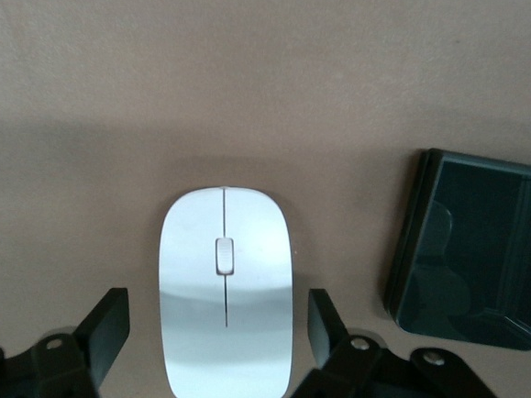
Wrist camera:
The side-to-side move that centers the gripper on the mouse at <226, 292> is 4 mm to the right.
